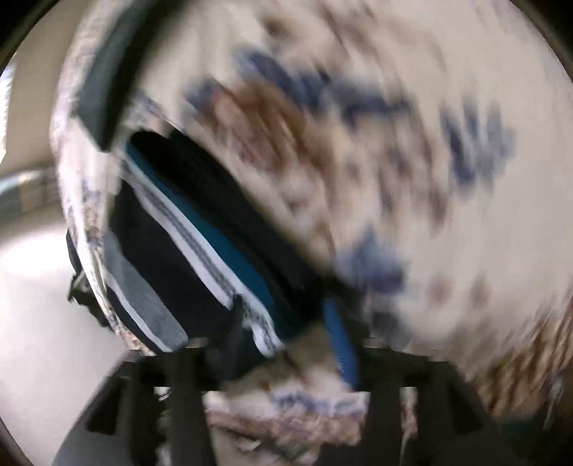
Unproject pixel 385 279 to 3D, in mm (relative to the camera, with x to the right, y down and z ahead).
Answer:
(76, 27, 142)

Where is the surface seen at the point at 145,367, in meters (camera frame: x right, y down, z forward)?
(-0.049, 0.047, 0.061)

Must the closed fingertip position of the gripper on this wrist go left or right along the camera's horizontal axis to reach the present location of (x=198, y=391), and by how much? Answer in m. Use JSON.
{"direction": "left", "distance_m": 0.024}

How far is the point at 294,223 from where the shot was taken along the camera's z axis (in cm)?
16.0

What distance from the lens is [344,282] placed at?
6.16 inches

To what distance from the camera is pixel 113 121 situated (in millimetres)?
203

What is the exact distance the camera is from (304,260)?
0.539 ft

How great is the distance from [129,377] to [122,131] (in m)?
0.304

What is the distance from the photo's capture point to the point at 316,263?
6.36 inches

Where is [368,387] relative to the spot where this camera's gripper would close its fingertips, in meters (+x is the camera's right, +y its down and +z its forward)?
(0.027, 0.010, -0.075)

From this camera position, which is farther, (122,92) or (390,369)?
(122,92)

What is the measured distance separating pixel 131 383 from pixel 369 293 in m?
0.154

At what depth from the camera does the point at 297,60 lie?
118 mm

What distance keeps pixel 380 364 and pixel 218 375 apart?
56 mm

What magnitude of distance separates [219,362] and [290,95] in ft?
0.525

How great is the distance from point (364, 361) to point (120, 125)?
353mm

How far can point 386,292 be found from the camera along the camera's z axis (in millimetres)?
144

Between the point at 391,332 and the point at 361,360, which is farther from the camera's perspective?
the point at 391,332

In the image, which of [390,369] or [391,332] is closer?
[390,369]

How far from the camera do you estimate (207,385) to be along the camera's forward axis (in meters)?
0.062

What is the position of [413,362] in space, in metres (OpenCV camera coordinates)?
(0.047, 0.042, 0.058)

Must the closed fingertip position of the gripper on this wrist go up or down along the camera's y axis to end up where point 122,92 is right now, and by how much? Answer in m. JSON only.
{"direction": "up", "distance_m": 0.231}

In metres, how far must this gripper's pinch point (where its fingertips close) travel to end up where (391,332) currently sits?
0.101

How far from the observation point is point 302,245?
16.2 centimetres

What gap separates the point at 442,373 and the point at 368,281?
10.1 centimetres
